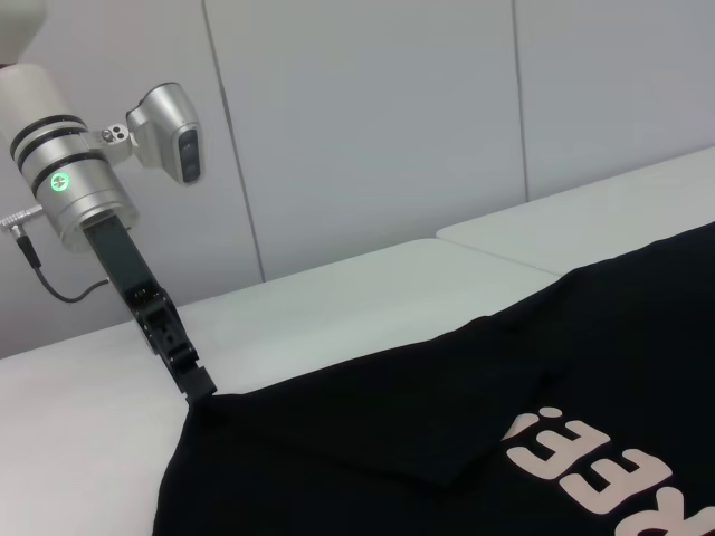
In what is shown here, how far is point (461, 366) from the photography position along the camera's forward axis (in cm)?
49.3

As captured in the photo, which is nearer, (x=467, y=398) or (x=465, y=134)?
(x=467, y=398)

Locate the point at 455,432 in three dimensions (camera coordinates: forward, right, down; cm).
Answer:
(41.5, 5.6, 10.0)

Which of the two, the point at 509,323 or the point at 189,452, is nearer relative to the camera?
the point at 189,452

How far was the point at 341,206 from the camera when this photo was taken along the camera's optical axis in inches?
34.46

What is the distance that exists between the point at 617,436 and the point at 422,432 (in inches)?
4.43

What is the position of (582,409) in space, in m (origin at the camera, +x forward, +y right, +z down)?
(0.421, 0.135, 0.087)

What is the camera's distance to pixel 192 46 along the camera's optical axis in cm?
76.5

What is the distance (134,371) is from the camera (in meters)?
0.611

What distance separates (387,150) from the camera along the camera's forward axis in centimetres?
88.0

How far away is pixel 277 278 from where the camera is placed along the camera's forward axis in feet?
2.843

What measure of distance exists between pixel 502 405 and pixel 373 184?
49.7cm

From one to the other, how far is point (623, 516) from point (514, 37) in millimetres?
724

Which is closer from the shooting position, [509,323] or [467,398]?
[467,398]

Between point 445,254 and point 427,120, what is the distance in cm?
20.4

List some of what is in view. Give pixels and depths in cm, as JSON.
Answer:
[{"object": "white panelled wall", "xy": [368, 124], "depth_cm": 86.1}]

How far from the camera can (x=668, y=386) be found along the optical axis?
0.434m

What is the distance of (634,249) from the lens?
2.289ft
